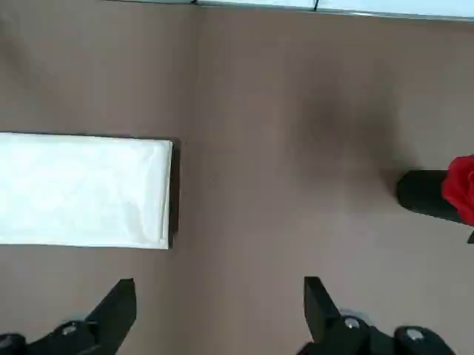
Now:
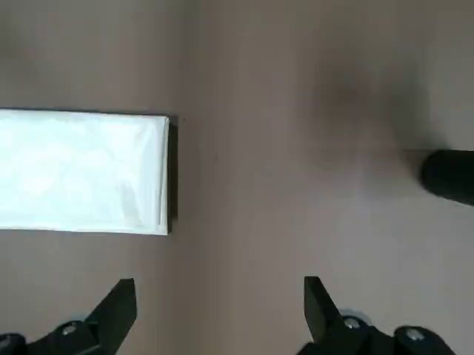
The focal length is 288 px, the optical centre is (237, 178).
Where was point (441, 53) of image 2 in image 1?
[406, 88]
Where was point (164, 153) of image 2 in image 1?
[168, 173]
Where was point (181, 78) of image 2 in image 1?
[184, 108]
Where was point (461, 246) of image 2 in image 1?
[437, 257]
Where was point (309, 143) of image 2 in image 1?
[297, 165]
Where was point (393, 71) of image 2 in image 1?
[367, 102]
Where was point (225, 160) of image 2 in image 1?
[222, 180]
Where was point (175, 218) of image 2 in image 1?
[176, 233]
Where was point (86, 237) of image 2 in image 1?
[91, 252]
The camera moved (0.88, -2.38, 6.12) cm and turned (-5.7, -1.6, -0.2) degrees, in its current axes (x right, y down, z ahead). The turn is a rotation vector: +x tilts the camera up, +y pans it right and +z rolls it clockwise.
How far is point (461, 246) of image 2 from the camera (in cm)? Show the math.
Same point in image 1: (437, 257)
Lens distortion: small
Without the rotation = (437, 257) rotated by (5.7, 1.6, 0.2) degrees = (444, 229)
Parallax in x = 444 - 461 = -17 px
Pixels from centre = 444 - 237 = 207 px
Depth = (focal length * move right - pixels from centre * move ahead) / parallax = (288 * 0.88 - 207 * 6.12) / (-17) = (253.44 - 1266.84) / (-17) = -1013.4 / (-17) = 59.6 cm
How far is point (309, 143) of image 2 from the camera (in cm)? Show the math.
Same point in image 1: (297, 165)
Lens distortion: small
Without the rotation = (297, 165) rotated by (5.7, 1.6, 0.2) degrees = (306, 136)
Parallax in y = 136 - 143 = -7 px, too small to triangulate
Depth by eye: about 56.5 cm
